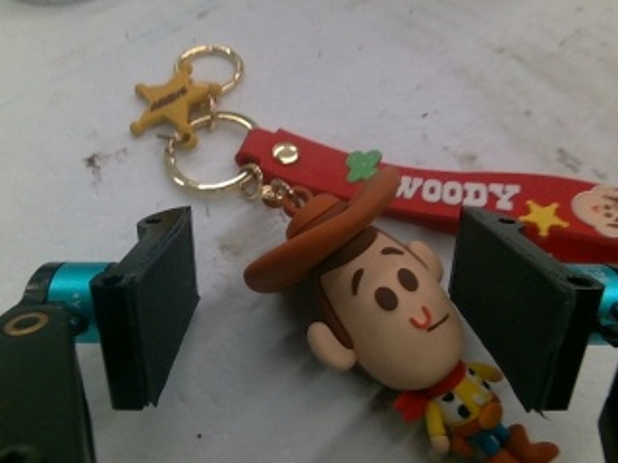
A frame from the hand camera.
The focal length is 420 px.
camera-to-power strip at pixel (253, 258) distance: Not in the image.
which farther the surface at (516, 361) or the surface at (549, 429): The surface at (549, 429).
